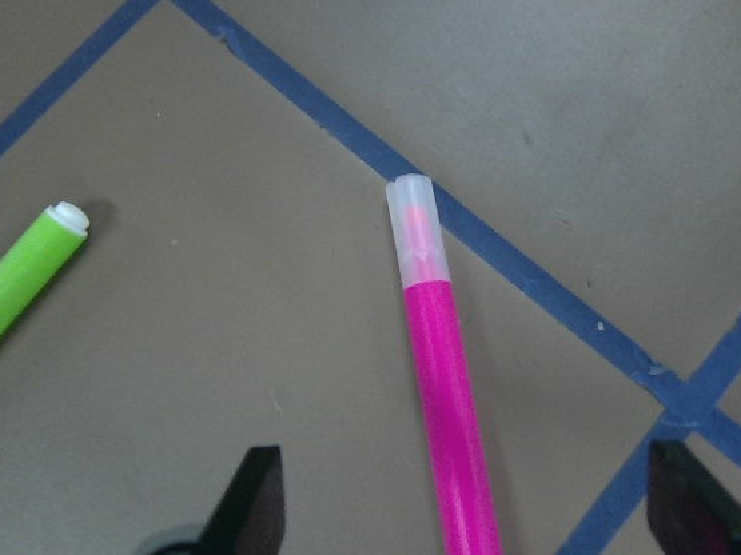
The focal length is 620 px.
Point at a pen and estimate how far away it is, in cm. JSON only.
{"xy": [458, 464], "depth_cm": 17.8}
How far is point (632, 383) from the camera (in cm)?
19.2
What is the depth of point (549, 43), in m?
0.222
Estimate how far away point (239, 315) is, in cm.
20.5
